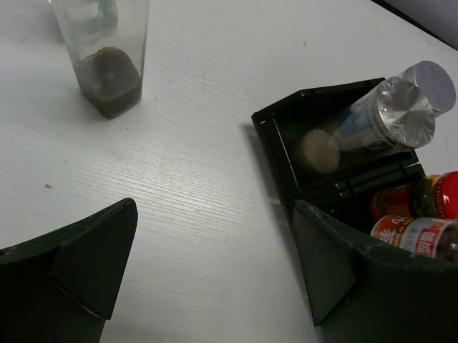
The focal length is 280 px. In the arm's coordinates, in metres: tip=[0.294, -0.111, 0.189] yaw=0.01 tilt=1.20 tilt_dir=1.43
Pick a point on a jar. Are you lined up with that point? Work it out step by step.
Jar: at (431, 196)
Spot straight below the gripper: (161, 231)
Gap right in the image ≈ 0.243 m
Gap up in the image ≈ 0.032 m
Image right, in the arm's axes = (cos(yaw), sin(yaw)) = (cos(0.01), sin(0.01)) = (1.000, 0.010)
Image up, in the arm's axes = (-sin(yaw), cos(yaw)) = (-0.010, 1.000)
Move = gap right * image right + gap up * image up = 0.243 * (1.000, 0.010) + 0.032 * (-0.010, 1.000) = (0.243, 0.034) m
Target = tip + move = (0.294, -0.111) + (0.243, 0.034) = (0.537, -0.077) m
Length of the move = sqrt(0.243^2 + 0.034^2) = 0.245 m
Lined up (within 0.02 m)? 0.245 >= 0.02, so no
